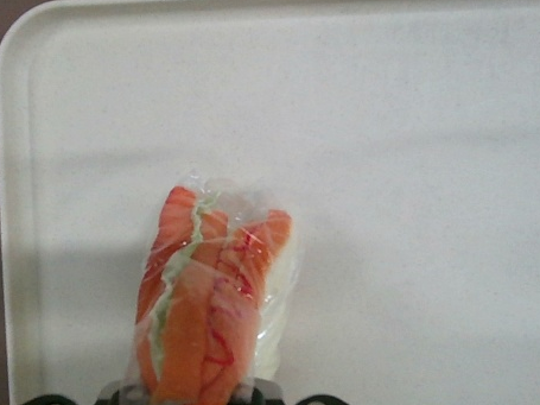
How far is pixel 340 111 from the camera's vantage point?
21.5 cm

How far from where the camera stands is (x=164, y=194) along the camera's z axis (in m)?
0.21

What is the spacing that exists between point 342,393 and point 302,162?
110 mm

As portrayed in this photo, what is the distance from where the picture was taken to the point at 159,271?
0.14 metres

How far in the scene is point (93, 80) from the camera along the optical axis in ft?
0.70

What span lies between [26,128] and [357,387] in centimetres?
20.0

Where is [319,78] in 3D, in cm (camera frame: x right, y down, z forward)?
(2.2, -5.7, 21.5)

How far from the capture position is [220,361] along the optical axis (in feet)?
0.36

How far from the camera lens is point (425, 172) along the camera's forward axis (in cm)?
21.6

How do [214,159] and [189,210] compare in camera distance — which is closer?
[189,210]

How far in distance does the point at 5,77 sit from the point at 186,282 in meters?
0.15

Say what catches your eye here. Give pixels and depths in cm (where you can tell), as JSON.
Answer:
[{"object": "sandwich", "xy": [209, 302], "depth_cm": 12.3}, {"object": "tray", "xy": [445, 157]}]

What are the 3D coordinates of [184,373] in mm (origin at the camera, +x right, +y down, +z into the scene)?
(-20, 40, 106)

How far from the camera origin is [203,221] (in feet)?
0.55

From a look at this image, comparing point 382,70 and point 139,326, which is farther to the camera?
point 382,70

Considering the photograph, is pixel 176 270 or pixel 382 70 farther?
pixel 382 70

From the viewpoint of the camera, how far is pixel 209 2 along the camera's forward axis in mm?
209

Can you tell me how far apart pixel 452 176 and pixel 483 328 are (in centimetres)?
7.1
